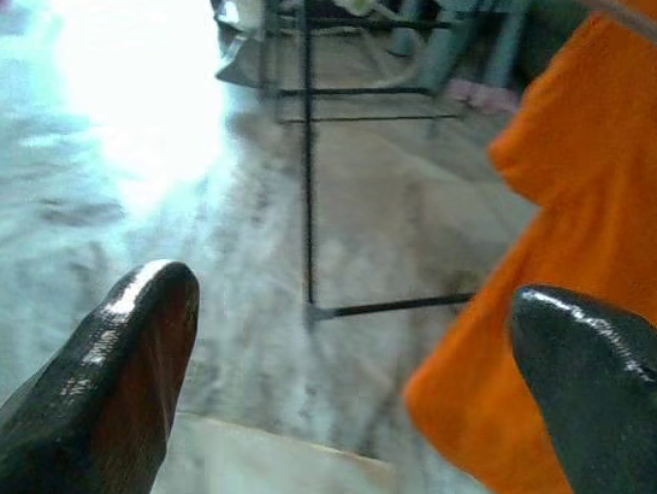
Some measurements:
As for the spot at column 539, row 377 and the spot at column 347, row 404, the farther away is the spot at column 347, row 404.
The spot at column 409, row 489 lies at roughly 0.757 m from the camera.
The nearer to the camera, of the spot at column 249, row 203 and the spot at column 589, row 56, is the spot at column 589, row 56.
The spot at column 104, row 399 appears at a camera distance of 0.060 m.
The distance separating the spot at column 539, row 377 and the spot at column 249, row 203 is roughly 1.091 m.
Looking through the camera, the spot at column 407, row 434 is about 0.814 m away.
